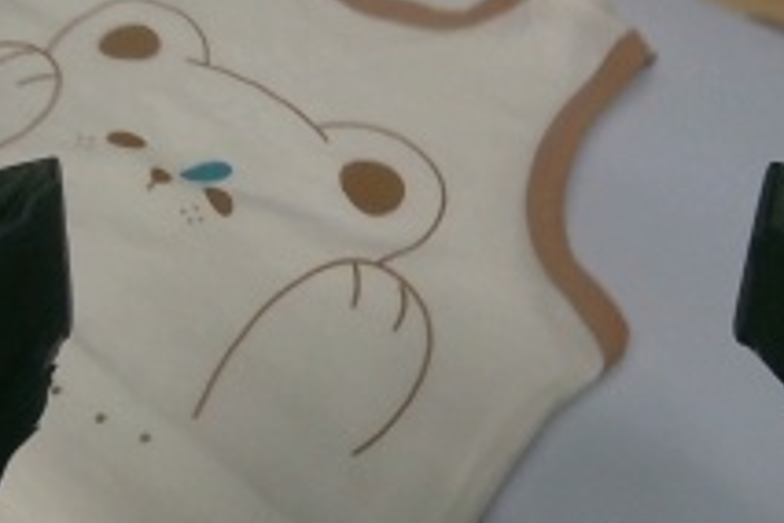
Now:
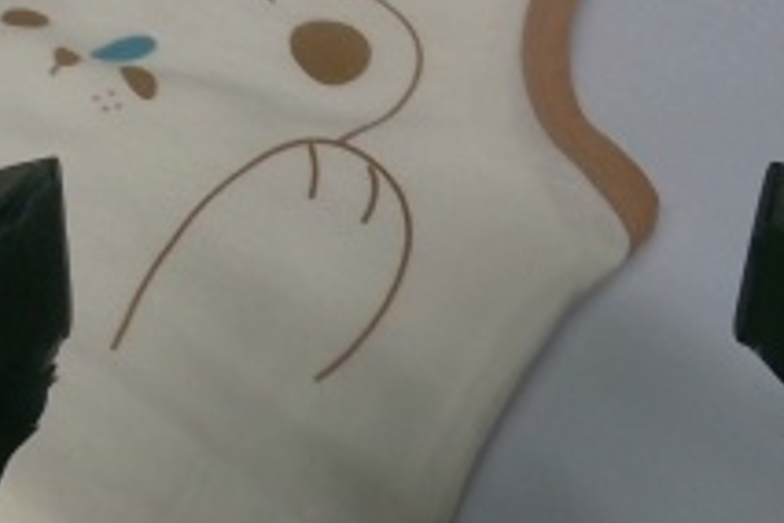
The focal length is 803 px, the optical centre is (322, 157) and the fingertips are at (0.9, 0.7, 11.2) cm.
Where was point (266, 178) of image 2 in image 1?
[318, 288]
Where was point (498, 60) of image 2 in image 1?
[507, 205]
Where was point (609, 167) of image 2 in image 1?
[591, 300]
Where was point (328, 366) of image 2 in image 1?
[363, 444]
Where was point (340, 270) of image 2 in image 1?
[374, 367]
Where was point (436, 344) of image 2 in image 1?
[448, 432]
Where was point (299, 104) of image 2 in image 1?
[346, 230]
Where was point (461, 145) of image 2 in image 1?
[475, 273]
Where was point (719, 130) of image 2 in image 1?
[682, 275]
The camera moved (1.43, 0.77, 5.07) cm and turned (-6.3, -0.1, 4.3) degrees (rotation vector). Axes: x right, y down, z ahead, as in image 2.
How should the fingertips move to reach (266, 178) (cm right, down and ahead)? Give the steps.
In image 1: (318, 288)
Lens distortion: small
Corrected for the turn = (318, 288) rotated by (6.3, 0.1, -4.3) degrees = (326, 199)
Disparity in x = 326 - 266 = 60 px
Pixels from centre = 326 - 322 = 4 px
Depth = (focal length * move right - pixels from centre * move ahead) / disparity = (803 * 1.43 - 4 * 5.07) / 60 = (1148.29 - 20.28) / 60 = 1128.01 / 60 = 18.8 cm
Right of the camera = (x - centre x) * depth / focal length = (266 - 322) * 18.8 / 803 = -1.3 cm
Down from the camera = (y - centre y) * depth / focal length = (178 - 157) * 18.8 / 803 = 0.5 cm
Offset = (right, down, depth) - fingertips = (-1.3, 0.5, 18.8) - (0.9, 0.7, 11.2) = (-2.2, -0.2, 7.6) cm
Is that point where the fingertips would close? no
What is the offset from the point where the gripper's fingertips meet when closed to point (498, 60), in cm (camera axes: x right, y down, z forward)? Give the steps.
In image 1: (507, 205)
Lens distortion: small
Corrected for the turn = (507, 205) rotated by (6.3, 0.1, -4.3) degrees = (508, 103)
Disparity in y = 103 - 60 = 43 px
Pixels from centre = 103 - 157 = -54 px
Depth = (focal length * move down - pixels from centre * move ahead) / disparity = (803 * 0.77 - (-54) * 5.07) / 43 = (618.31 - (-273.78)) / 43 = 892.09 / 43 = 20.7 cm
Right of the camera = (x - centre x) * depth / focal length = (498 - 322) * 20.7 / 803 = 4.5 cm
Down from the camera = (y - centre y) * depth / focal length = (60 - 157) * 20.7 / 803 = -2.5 cm
Offset = (right, down, depth) - fingertips = (4.5, -2.5, 20.7) - (0.9, 0.7, 11.2) = (3.6, -3.2, 9.5) cm
Is that point where the fingertips would close? no
